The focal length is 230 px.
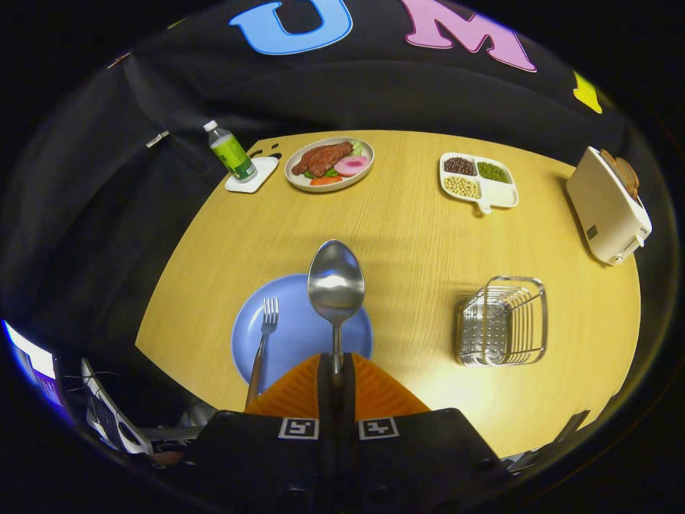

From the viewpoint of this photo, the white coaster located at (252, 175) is 57.1 centimetres away.
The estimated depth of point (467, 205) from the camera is 38.4 centimetres.
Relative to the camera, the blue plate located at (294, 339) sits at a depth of 31.8 centimetres.
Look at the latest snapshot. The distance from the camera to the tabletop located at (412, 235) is 37.6 centimetres.
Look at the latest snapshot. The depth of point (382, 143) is 54.9 centimetres.
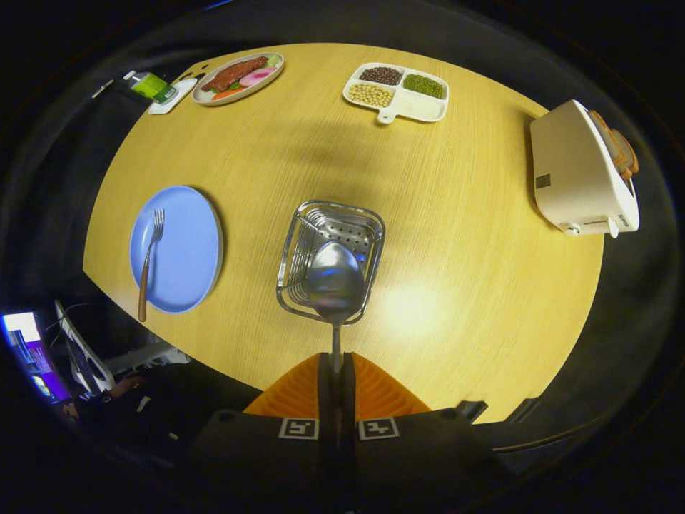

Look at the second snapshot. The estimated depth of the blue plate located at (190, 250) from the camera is 31.1 centimetres.
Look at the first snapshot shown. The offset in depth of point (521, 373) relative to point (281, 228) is -23.8 centimetres.
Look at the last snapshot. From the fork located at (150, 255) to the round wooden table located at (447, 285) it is 48.2 centimetres.
